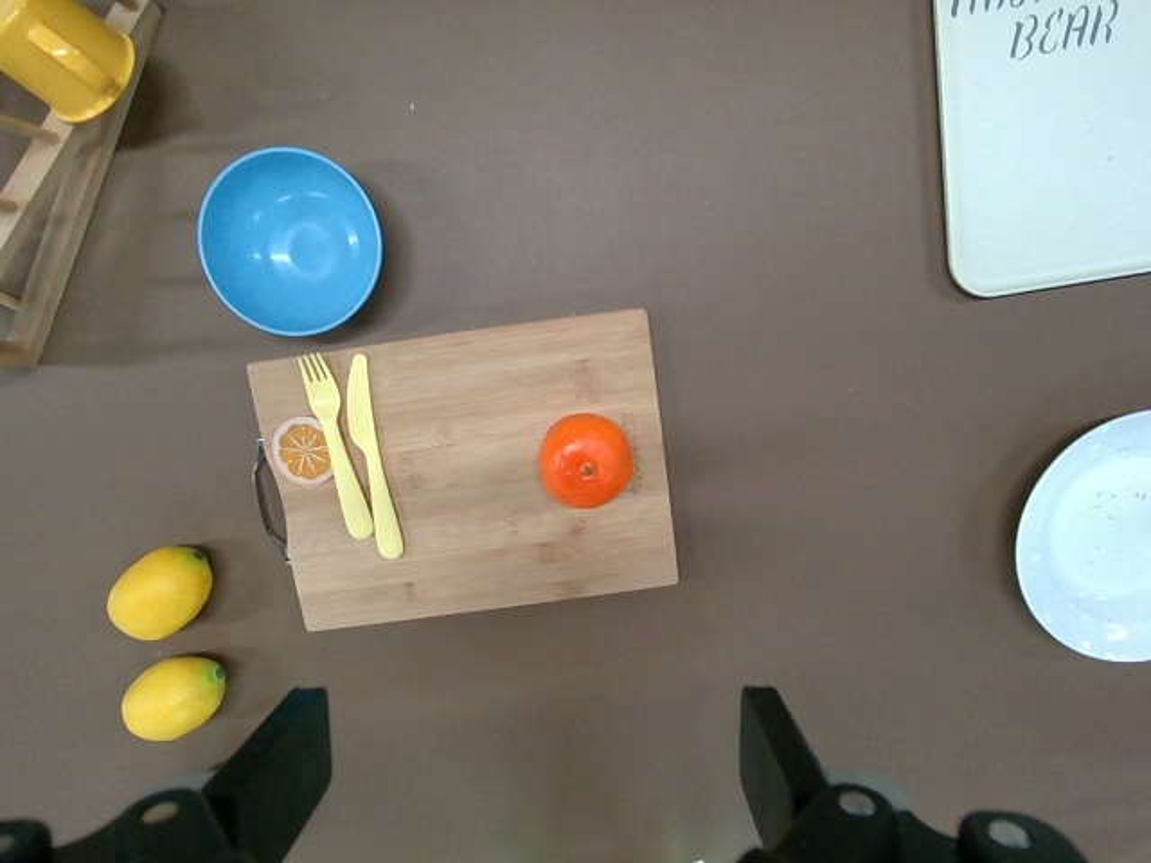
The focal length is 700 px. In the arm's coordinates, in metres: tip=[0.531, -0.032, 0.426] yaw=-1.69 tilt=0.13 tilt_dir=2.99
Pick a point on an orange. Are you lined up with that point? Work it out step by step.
Orange: at (585, 453)
Going straight down, the gripper lands at: (569, 406)
Error right in the picture ≈ 0.012 m
Error up in the picture ≈ -0.027 m
Picture right, in the arm's axes = (cos(yaw), sin(yaw)) = (cos(-1.69), sin(-1.69)) = (-0.119, -0.993)
Picture up, in the arm's axes = (-sin(yaw), cos(yaw)) = (0.993, -0.119)
Move = error right · picture right + error up · picture up = 0.012 · (-0.119, -0.993) + (-0.027) · (0.993, -0.119) = (-0.028, -0.009) m
Target = tip + move = (0.531, -0.032) + (-0.028, -0.009) = (0.503, -0.041) m
Length of the move = √((-0.028)² + (-0.009)²) = 0.029 m
Lined up (within 0.02 m)? 0.029 ≥ 0.02, so no
